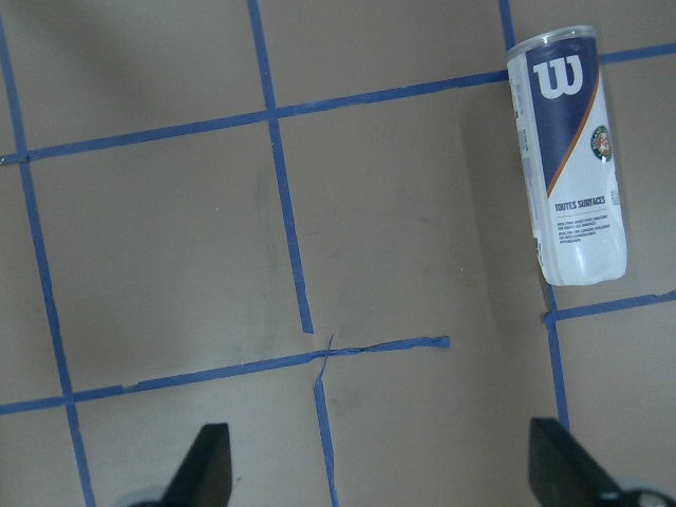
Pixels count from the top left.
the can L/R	right
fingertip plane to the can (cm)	27
